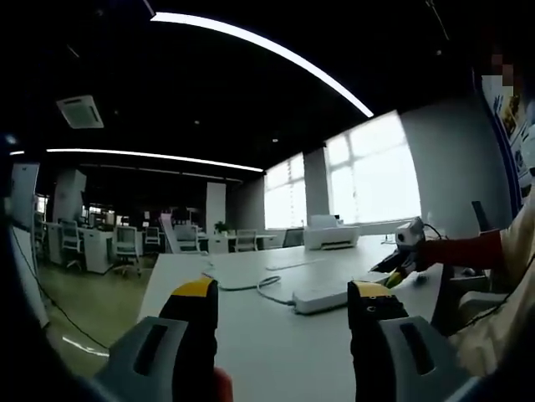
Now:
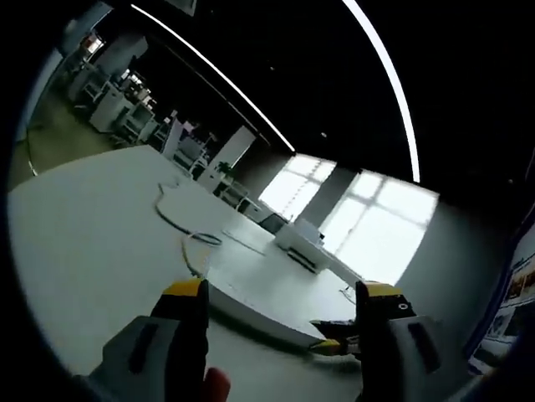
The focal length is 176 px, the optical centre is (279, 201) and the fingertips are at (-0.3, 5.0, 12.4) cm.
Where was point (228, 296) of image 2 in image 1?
[321, 298]
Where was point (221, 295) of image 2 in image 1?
[317, 300]
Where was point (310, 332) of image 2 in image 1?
[377, 278]
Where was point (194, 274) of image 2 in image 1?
[289, 304]
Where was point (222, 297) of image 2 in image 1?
[319, 301]
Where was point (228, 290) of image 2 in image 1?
[317, 294]
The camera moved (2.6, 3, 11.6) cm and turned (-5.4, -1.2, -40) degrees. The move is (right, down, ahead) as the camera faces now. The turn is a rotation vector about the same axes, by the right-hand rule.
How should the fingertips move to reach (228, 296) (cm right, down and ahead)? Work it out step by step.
Same point in image 1: (321, 298)
Lens distortion: too large to triangulate
Depth by eye ≈ 19.4 cm
Right of the camera ≈ -6.5 cm
Down from the camera ≈ 12.2 cm
From the fingertips = (right, down, depth) - fingertips = (-6.5, 12.2, 19.4) - (-0.3, 5.0, 12.4) = (-6.2, 7.2, 7.0) cm
If I closed now, would that point be between the fingertips? no
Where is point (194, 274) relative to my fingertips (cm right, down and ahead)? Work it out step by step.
Same point in image 1: (289, 304)
Lens distortion: too large to triangulate
Depth by eye ≈ 21.5 cm
Right of the camera ≈ -12.2 cm
Down from the camera ≈ 10.5 cm
From the fingertips = (right, down, depth) - fingertips = (-12.2, 10.5, 21.5) - (-0.3, 5.0, 12.4) = (-11.9, 5.5, 9.1) cm
If I closed now, would that point be between the fingertips? no
